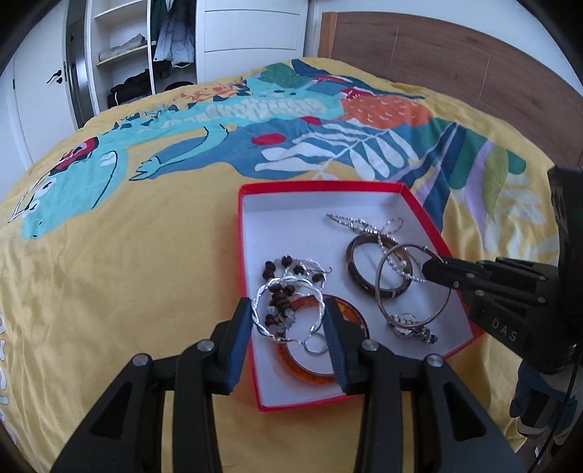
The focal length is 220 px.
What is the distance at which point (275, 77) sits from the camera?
739 millimetres

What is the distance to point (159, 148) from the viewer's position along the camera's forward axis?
352 millimetres

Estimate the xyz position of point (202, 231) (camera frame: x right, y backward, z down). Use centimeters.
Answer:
(-9.3, -22.7, -1.5)

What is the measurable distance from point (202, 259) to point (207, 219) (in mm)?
53

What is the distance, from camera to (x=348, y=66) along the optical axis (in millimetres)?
676

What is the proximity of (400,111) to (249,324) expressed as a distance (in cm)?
57.1

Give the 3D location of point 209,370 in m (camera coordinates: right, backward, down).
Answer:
(-0.029, -0.068, 0.045)

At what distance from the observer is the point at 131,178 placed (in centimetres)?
28.9

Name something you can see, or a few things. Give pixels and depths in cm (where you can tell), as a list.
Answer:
- red box [241, 233]: 19.0 cm
- yellow bedspread [128, 255]: 20.3 cm
- twisted silver hoop [258, 313]
- silver chain [350, 220]
- amber bangle [310, 375]
- wooden headboard [456, 55]

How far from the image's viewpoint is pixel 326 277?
0.669 feet

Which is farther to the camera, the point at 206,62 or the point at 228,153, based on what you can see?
the point at 206,62

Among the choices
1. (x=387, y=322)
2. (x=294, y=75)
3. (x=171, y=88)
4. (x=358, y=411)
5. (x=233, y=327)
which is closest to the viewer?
(x=233, y=327)

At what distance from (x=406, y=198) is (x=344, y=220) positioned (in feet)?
0.297

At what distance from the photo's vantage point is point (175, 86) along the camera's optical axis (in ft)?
4.074

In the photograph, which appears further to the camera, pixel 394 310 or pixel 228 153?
pixel 228 153

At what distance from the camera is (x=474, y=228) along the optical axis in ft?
0.775

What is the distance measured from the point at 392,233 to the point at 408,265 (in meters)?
0.049

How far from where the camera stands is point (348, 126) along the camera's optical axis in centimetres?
44.7
